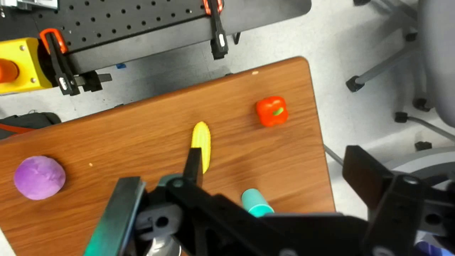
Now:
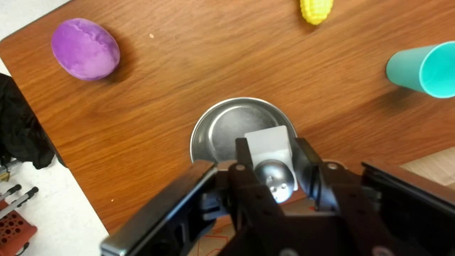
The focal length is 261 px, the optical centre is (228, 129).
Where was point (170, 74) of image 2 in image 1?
[101, 189]
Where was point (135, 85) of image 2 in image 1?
[74, 193]
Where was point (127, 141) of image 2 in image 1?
[63, 229]
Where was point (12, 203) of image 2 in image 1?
out of view
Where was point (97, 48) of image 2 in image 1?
[49, 184]
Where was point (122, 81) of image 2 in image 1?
[63, 191]
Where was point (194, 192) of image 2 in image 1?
on the gripper
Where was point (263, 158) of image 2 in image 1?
out of view
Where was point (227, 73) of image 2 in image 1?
hidden
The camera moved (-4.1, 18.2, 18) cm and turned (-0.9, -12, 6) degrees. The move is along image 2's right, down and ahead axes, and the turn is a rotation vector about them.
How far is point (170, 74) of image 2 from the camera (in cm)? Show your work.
Same point in image 1: (101, 189)
Lens distortion: small
With the camera's turn undone = (101, 189) rotated by (0.9, 12, -6) degrees = (169, 190)
Shift in y = 190 - 74 = 116 px
Pixels from centre = 190 - 129 = 61 px
Depth = (focal length · move down - pixels from centre · move ahead) / shift = (261 · 18.2 - 61 · 18) / 116 = (4750.2 - 1098) / 116 = 3652.2 / 116 = 31.5 cm
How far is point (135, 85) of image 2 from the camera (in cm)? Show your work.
Same point in image 1: (74, 193)
Lens distortion: small
With the camera's turn undone = (74, 193) rotated by (0.9, 12, -6) degrees = (147, 195)
Shift in y = 195 - 85 = 110 px
Pixels from centre = 195 - 129 = 66 px
Depth = (focal length · move down - pixels from centre · move ahead) / shift = (261 · 18.2 - 66 · 18) / 110 = (4750.2 - 1188) / 110 = 3562.2 / 110 = 32.4 cm
